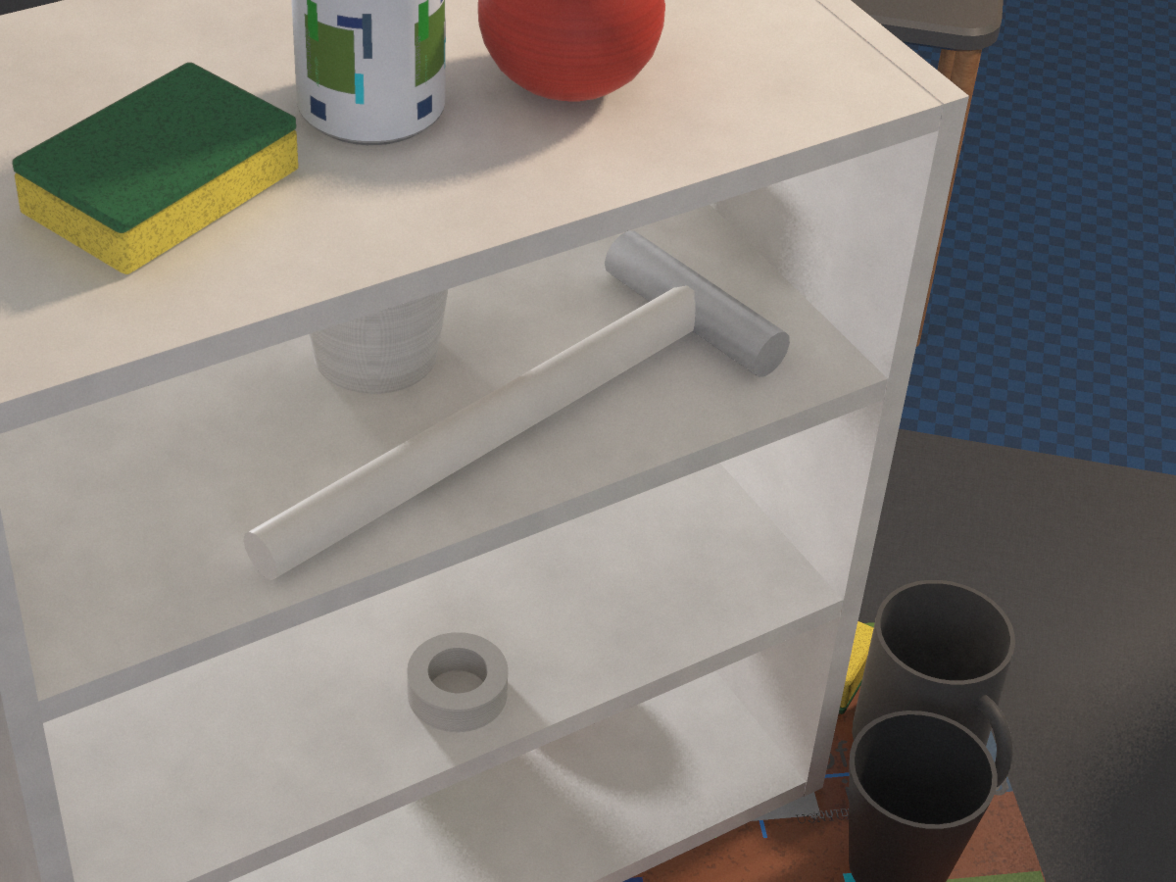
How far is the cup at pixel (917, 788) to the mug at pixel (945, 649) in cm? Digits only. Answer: 11.3
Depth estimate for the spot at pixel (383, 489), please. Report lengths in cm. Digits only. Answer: 96.0
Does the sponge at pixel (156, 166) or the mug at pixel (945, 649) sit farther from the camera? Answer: mug
